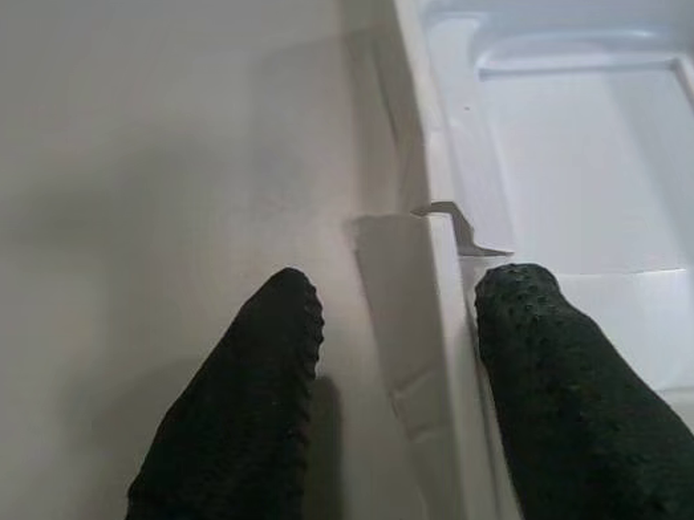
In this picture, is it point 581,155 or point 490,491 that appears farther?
point 581,155

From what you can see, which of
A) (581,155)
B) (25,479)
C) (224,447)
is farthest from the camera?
(581,155)

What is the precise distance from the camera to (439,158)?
0.105 meters

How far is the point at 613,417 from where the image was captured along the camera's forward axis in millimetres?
61

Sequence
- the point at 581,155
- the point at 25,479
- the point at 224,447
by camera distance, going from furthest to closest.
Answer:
the point at 581,155 > the point at 25,479 > the point at 224,447

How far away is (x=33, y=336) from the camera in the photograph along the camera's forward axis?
0.413 feet

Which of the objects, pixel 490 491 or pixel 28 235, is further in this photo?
pixel 28 235

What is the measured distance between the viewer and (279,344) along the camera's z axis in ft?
0.249

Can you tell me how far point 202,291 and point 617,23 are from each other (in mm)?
150

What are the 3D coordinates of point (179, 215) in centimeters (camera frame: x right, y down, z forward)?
(-4.4, -1.2, 14.1)

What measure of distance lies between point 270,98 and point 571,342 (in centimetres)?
11.9

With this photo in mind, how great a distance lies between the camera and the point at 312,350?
0.286 ft

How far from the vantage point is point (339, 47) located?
16.7cm

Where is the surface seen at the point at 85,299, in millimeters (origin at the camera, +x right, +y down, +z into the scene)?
(-64, 10, 130)

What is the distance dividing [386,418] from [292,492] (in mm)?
53

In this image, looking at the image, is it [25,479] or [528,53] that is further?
[528,53]

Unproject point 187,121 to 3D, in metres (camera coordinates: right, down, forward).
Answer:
(-0.046, -0.040, 0.154)

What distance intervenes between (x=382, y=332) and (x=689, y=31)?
14.0 centimetres

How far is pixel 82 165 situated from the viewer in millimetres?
148

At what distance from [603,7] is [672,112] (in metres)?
0.039

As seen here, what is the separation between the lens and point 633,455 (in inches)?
2.28

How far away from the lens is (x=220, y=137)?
0.153 metres
